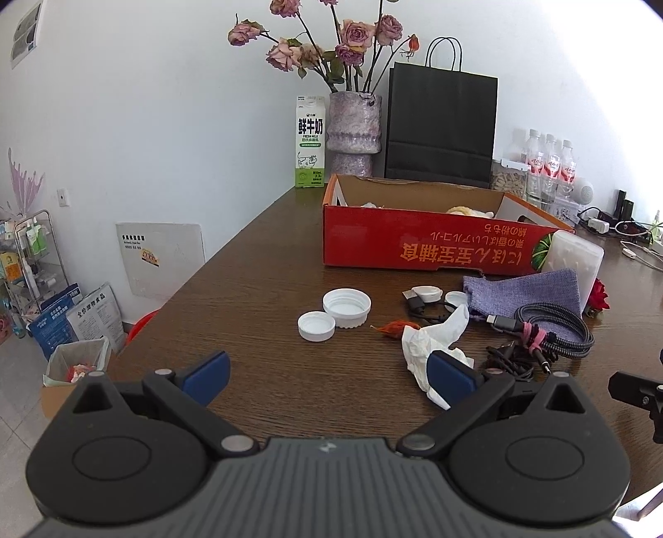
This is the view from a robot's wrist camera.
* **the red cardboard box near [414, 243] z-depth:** 13.1 inches
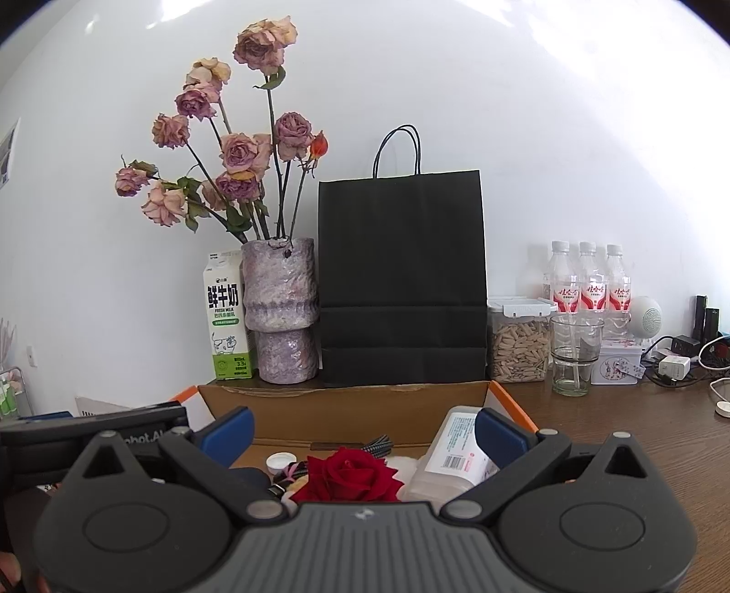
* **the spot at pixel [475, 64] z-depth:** 19.5 inches
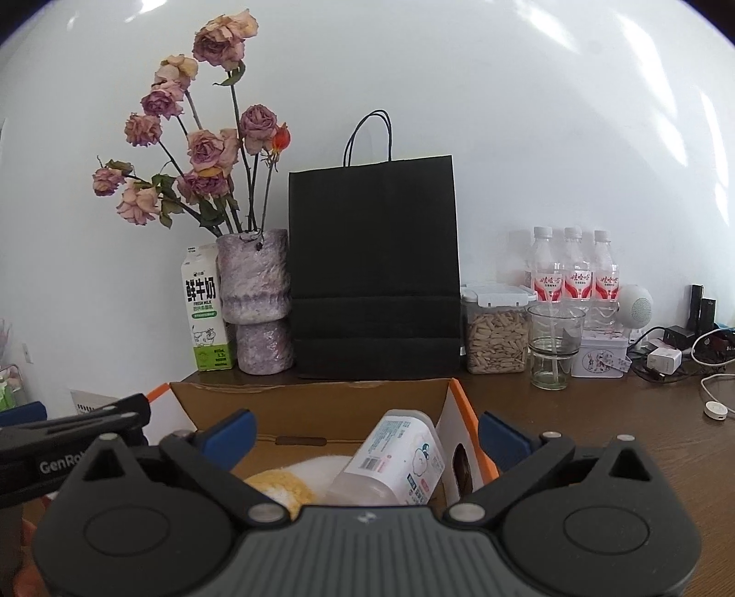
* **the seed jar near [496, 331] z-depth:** 19.2 inches
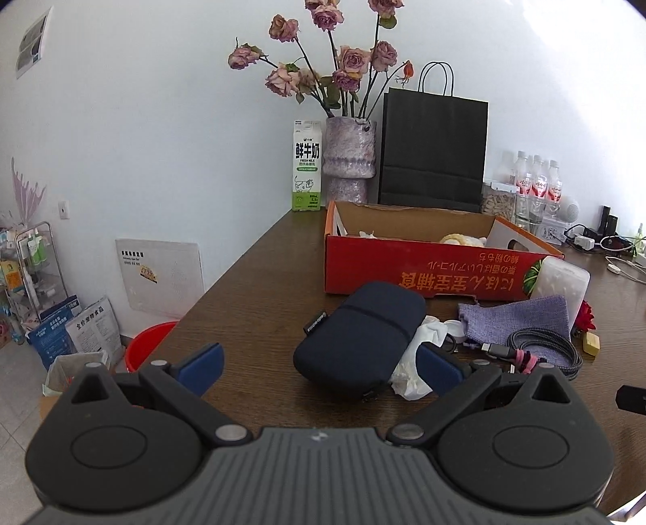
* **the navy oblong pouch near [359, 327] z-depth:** 9.1 inches
